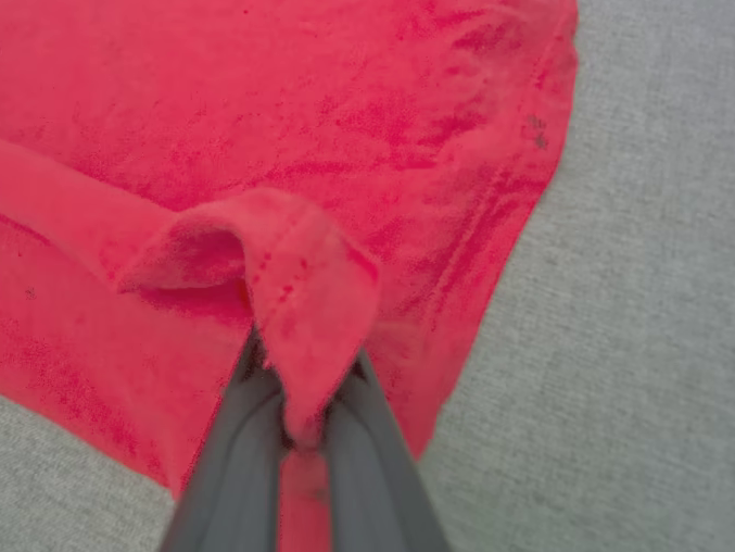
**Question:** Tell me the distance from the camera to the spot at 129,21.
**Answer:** 21.4 cm.

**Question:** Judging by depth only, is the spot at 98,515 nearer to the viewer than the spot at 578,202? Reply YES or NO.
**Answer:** YES.

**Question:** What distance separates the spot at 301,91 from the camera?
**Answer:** 19.9 cm.

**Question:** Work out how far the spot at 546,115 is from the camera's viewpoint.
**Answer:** 19.3 cm.

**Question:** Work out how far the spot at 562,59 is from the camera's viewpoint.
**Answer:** 20.4 cm.

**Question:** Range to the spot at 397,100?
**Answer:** 19.3 cm.

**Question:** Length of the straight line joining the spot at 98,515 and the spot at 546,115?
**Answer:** 19.5 cm.

